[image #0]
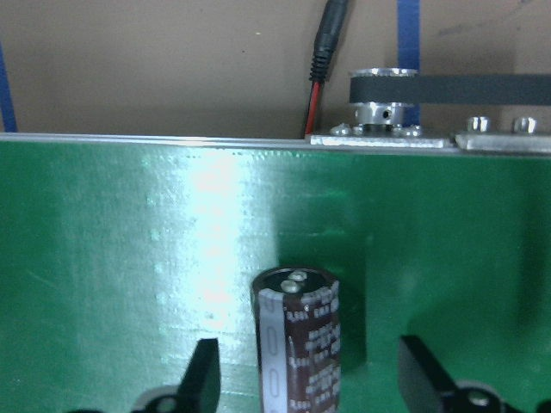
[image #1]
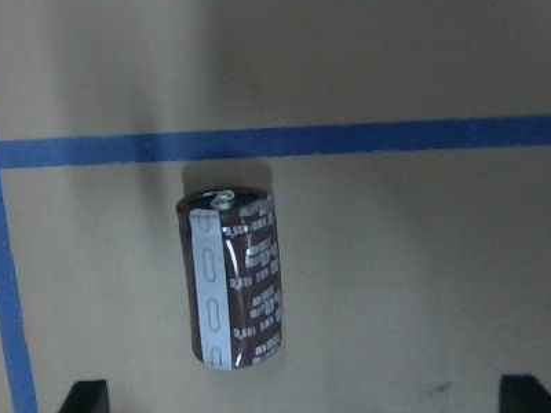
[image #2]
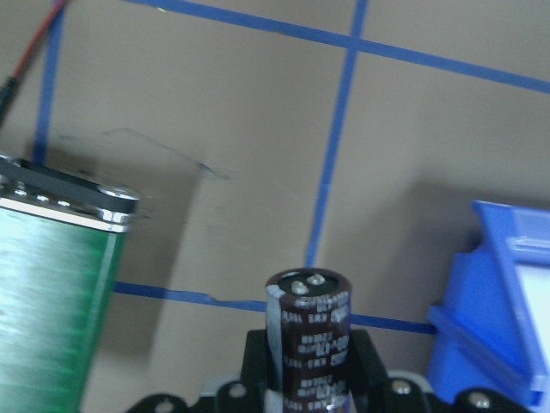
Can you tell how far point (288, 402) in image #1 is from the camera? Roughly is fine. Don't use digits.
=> nine inches
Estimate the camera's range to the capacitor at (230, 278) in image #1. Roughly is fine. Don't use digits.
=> seven inches
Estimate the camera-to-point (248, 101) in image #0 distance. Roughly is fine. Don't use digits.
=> eight inches
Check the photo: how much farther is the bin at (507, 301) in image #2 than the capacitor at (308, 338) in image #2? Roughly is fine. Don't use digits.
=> seven inches
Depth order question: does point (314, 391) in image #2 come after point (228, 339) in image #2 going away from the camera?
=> nope
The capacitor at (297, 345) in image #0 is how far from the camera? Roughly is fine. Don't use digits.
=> five inches
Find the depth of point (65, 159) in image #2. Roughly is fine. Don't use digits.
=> thirteen inches
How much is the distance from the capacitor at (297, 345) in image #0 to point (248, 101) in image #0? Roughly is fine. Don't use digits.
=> five inches
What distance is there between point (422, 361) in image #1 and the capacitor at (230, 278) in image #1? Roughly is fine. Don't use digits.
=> three inches
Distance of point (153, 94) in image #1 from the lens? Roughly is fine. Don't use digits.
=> eight inches
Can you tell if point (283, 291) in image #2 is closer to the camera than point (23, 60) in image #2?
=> yep
